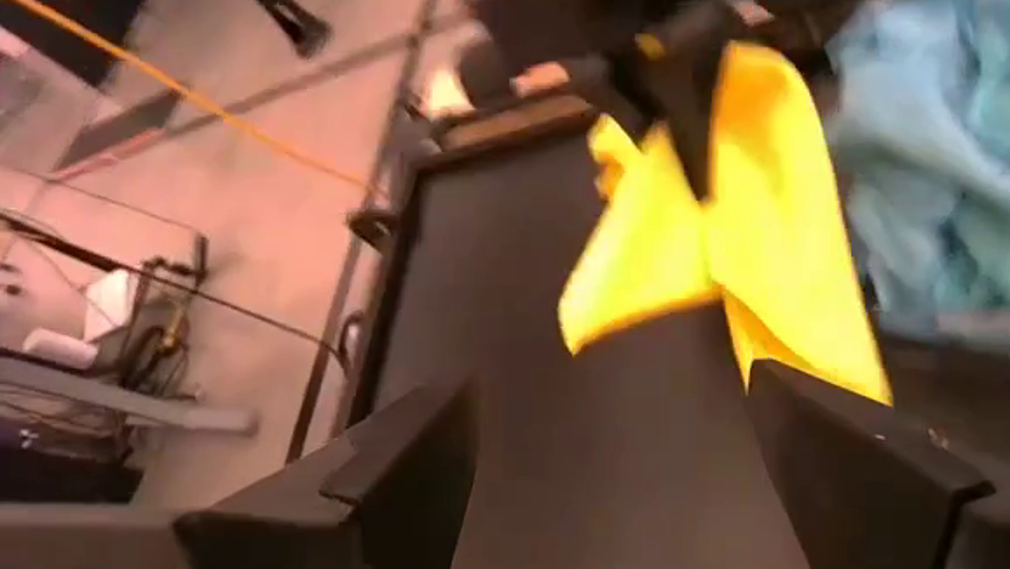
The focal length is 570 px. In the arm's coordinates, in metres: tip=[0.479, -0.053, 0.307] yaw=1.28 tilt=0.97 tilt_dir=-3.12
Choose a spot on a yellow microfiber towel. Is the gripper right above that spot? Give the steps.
Yellow microfiber towel: pixel (745, 248)
Spot straight below the gripper: (788, 568)
Offset right in the image ≈ 0.022 m, ignoring height (the point only appears left of the landing spot because of the viewpoint)
Offset up in the image ≈ 0.120 m
Image right, in the arm's axes = (cos(yaw), sin(yaw)) = (cos(1.28), sin(1.28)) = (0.287, 0.958)
Image up, in the arm's axes = (-sin(yaw), cos(yaw)) = (-0.958, 0.287)
Move = offset right × image right + offset up × image up = 0.022 × (0.287, 0.958) + 0.120 × (-0.958, 0.287) = (-0.109, 0.056) m
Target = tip + move = (0.479, -0.053) + (-0.109, 0.056) = (0.370, 0.003) m
Distance to move = √((-0.109)² + 0.056²) = 0.123 m
Lined up (within 0.02 m)? 0.123 ≥ 0.02, so no
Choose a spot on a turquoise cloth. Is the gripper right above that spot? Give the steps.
Turquoise cloth: pixel (970, 128)
Spot straight below the gripper: (788, 568)
Offset right in the image ≈ 0.143 m
Offset up in the image ≈ 0.188 m
Image right, in the arm's axes = (cos(yaw), sin(yaw)) = (cos(1.28), sin(1.28)) = (0.287, 0.958)
Image up, in the arm's axes = (-sin(yaw), cos(yaw)) = (-0.958, 0.287)
Move = offset right × image right + offset up × image up = 0.143 × (0.287, 0.958) + 0.188 × (-0.958, 0.287) = (-0.139, 0.191) m
Target = tip + move = (0.479, -0.053) + (-0.139, 0.191) = (0.340, 0.138) m
Distance to move = √((-0.139)² + 0.191²) = 0.236 m
Lined up (within 0.02 m)? 0.236 ≥ 0.02, so no
